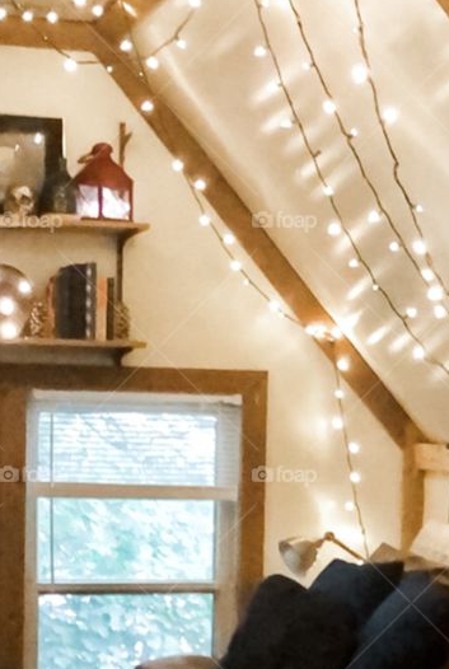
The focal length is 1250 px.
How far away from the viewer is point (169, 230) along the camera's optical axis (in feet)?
16.5

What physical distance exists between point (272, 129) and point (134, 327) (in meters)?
1.02

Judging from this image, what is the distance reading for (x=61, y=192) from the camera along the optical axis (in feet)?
15.5

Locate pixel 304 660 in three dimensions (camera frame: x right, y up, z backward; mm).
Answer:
(217, -884, -3343)

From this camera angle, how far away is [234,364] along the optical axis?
5.05 m

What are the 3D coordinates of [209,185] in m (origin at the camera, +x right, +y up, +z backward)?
(-0.06, 0.59, -5.02)

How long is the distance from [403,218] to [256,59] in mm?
718

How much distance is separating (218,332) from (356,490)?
876 millimetres

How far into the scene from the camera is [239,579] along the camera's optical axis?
501cm

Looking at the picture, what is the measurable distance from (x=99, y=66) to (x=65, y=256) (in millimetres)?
755

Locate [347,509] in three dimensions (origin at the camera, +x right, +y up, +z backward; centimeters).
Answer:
(51, -73, -514)

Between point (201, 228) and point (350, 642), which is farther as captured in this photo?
point (201, 228)

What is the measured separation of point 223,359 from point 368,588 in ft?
5.49

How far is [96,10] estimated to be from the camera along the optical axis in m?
4.84

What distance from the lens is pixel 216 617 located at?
5.04 meters

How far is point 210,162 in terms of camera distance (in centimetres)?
503

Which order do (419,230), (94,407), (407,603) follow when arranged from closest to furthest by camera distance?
(407,603)
(419,230)
(94,407)

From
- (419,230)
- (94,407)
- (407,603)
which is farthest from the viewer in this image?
(94,407)

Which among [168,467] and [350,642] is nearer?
[350,642]

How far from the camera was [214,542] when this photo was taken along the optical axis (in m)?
5.08

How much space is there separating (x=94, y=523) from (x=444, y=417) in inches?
56.6

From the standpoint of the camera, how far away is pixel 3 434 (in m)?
4.73
